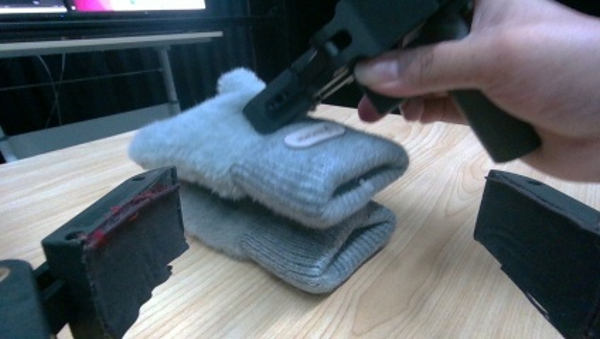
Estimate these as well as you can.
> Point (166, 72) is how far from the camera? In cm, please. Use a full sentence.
Point (166, 72) sits 161.2 centimeters from the camera.
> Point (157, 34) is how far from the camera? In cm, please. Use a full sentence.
Point (157, 34) sits 117.7 centimeters from the camera.
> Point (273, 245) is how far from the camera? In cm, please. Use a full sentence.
Point (273, 245) sits 17.9 centimeters from the camera.
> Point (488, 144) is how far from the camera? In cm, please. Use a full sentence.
Point (488, 144) sits 15.9 centimeters from the camera.
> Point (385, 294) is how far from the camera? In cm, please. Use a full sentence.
Point (385, 294) sits 16.8 centimeters from the camera.
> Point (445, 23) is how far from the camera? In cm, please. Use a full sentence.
Point (445, 23) sits 14.0 centimeters from the camera.
